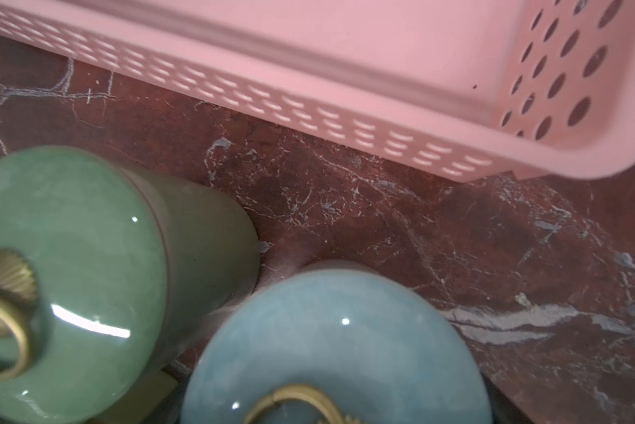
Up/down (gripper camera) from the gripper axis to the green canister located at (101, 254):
Up
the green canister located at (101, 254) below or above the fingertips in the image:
Above
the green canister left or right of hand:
Left
